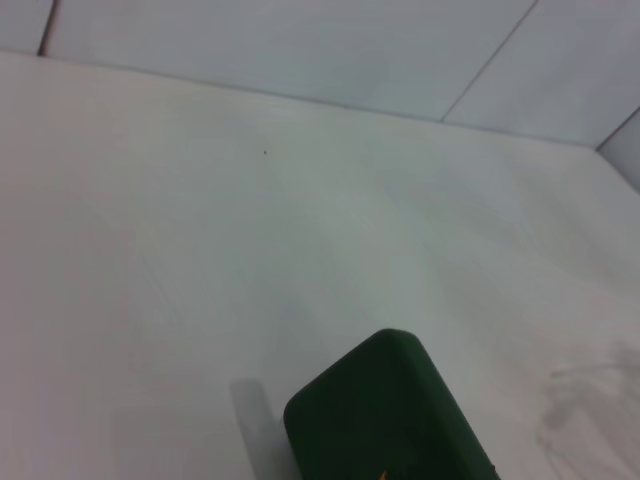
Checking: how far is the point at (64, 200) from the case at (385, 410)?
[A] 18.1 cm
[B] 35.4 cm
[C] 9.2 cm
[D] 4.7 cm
[A]
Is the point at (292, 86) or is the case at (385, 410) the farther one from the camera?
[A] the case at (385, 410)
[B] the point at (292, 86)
[B]
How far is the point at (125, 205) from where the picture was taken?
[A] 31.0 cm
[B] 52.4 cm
[A]
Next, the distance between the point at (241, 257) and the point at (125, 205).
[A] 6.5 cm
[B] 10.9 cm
[A]
